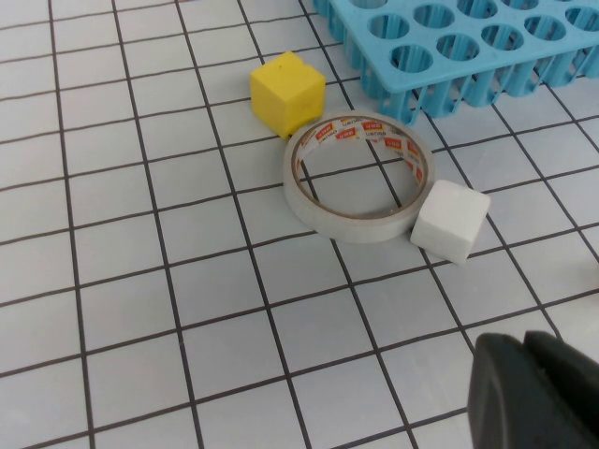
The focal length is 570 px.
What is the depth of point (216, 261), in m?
0.34
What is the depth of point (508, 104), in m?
0.42
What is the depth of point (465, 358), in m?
0.31
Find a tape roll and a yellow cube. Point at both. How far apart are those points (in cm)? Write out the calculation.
Tape roll: at (381, 130), depth: about 38.7 cm
Yellow cube: at (285, 86), depth: about 37.1 cm
Gap in the image plane: about 6.9 cm
Depth gap = 38.7 - 37.1 = 1.6 cm
Straight-line distance = sqrt(gap in the image plane^2 + depth gap^2) = sqrt(6.9^2 + 1.6^2) = 7.1 cm
